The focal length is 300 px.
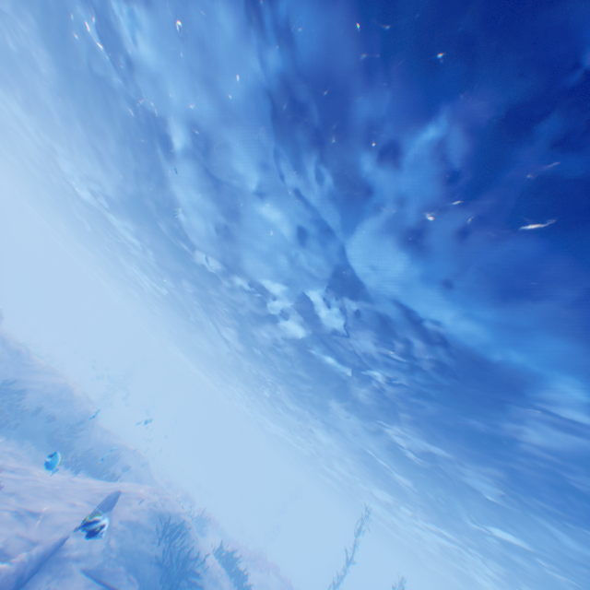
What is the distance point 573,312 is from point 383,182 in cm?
516

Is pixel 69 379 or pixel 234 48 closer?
pixel 234 48

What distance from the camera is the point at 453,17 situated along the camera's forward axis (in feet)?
15.5

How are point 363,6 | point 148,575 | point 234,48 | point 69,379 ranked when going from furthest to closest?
point 69,379 > point 148,575 > point 234,48 > point 363,6

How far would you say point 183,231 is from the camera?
55.7 ft

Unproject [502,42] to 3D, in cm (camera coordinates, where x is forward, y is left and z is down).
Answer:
(457, -322, -390)

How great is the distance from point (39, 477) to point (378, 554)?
8143cm

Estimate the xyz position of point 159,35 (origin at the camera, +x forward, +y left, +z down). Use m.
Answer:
(8.70, 3.98, -7.66)

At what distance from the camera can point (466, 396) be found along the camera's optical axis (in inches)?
422

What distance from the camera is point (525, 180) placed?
550 cm

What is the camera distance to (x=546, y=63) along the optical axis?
4.43m

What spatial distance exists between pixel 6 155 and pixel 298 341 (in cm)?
4318

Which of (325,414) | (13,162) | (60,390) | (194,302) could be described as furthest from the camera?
(13,162)

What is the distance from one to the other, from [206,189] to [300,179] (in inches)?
213

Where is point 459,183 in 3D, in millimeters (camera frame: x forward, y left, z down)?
(6254, -3489, -2355)

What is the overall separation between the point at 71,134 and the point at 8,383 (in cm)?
1457

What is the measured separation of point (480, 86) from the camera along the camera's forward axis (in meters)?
5.05

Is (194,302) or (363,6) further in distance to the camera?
(194,302)

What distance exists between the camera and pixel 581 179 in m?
5.02

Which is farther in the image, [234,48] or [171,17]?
[171,17]

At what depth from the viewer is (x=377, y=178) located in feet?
24.1

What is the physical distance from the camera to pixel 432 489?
61.9 ft

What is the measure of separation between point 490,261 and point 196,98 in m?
9.82
